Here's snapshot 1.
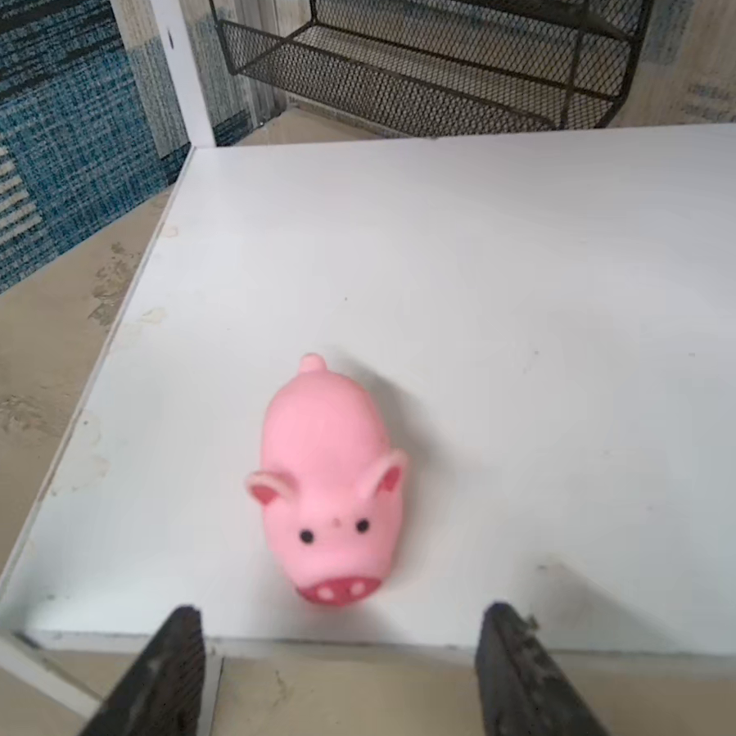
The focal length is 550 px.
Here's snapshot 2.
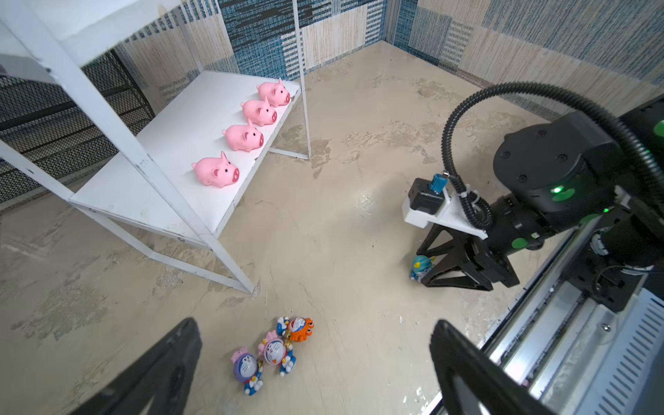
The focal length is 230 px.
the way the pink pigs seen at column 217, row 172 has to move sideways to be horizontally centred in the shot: right.
